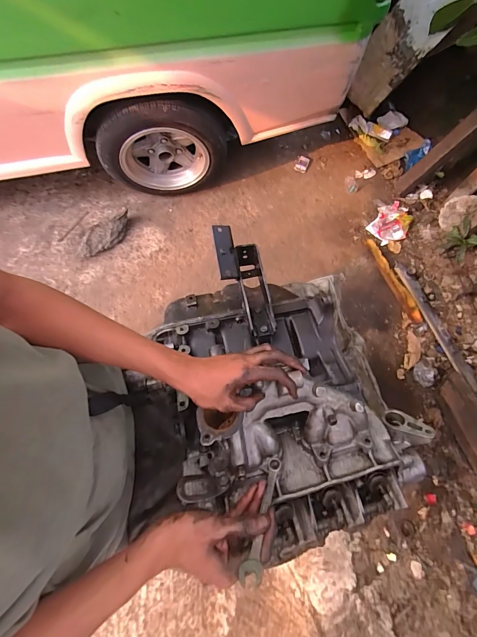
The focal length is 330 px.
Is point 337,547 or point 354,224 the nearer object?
point 337,547

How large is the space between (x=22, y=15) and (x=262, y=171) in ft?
3.416

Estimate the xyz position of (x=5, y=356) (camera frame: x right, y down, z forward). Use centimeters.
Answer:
(-19.9, 2.6, 30.9)

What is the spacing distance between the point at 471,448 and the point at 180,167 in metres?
1.530

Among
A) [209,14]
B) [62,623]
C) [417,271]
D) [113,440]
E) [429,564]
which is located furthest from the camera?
[417,271]

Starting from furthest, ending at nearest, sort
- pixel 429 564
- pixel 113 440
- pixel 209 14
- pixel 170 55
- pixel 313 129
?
pixel 313 129 → pixel 429 564 → pixel 170 55 → pixel 209 14 → pixel 113 440

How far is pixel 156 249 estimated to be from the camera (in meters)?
1.459

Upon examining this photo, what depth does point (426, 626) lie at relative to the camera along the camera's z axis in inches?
44.20

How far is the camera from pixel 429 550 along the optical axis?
3.811 ft

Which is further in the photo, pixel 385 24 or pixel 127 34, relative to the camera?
pixel 385 24

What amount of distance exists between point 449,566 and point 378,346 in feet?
2.303

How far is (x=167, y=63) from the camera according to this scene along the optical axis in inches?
35.43

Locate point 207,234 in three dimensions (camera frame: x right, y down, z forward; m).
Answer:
(-0.136, -0.409, 1.477)

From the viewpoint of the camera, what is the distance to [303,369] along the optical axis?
47.7 centimetres

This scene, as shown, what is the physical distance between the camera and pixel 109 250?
144.0 centimetres

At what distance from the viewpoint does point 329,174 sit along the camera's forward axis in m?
1.533

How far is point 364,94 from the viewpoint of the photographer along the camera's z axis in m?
1.443

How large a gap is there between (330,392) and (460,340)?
1066 mm

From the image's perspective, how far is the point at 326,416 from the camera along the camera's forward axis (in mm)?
491

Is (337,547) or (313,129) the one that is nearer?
(337,547)

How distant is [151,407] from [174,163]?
1094 mm

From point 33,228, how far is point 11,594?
1510 mm

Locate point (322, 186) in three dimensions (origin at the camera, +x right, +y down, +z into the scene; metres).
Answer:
(0.429, -0.679, 1.521)
